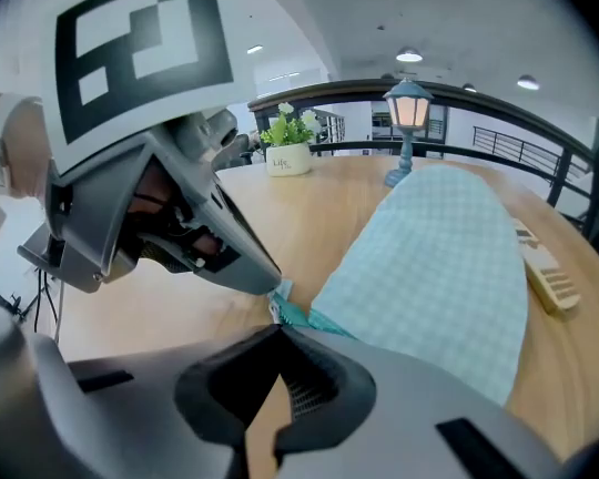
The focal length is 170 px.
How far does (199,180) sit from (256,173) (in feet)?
1.54

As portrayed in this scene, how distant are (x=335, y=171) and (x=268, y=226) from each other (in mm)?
262

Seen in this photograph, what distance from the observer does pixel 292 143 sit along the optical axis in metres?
0.38

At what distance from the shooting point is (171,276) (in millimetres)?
167

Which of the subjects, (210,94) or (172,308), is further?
(172,308)

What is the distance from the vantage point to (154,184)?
0.06 m

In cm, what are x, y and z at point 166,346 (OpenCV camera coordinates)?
(-10.8, 8.9, 10.0)

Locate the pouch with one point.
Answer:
(436, 266)

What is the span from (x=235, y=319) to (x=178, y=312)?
0.06 metres

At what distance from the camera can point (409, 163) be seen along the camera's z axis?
0.858ft

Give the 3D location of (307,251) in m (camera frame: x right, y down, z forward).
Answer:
(0.009, 0.012, 0.177)

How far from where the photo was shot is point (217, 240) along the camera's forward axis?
0.09 metres

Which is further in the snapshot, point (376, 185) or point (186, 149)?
point (376, 185)

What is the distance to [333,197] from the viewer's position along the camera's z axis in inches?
10.76

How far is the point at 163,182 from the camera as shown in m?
0.06

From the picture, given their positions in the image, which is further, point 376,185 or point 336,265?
point 376,185

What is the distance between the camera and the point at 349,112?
182.38 inches

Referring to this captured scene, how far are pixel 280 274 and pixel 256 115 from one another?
28.73 inches
